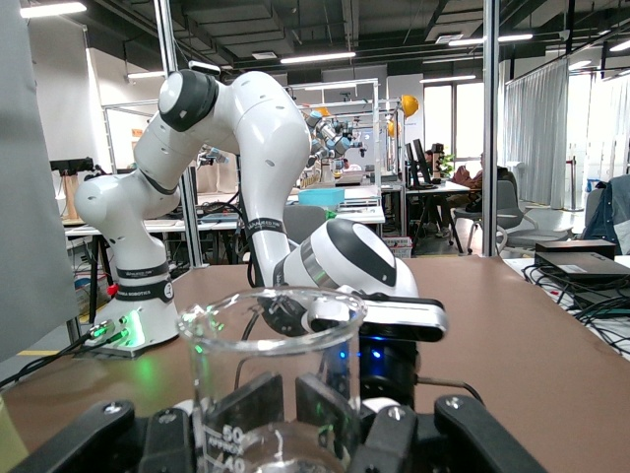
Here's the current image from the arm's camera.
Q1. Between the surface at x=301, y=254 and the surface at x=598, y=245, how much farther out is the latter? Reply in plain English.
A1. Roughly 81.1cm.

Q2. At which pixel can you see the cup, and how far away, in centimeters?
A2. x=271, y=378, 8.8cm

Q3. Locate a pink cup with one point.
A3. I can't tell, because I don't see any pink cup.

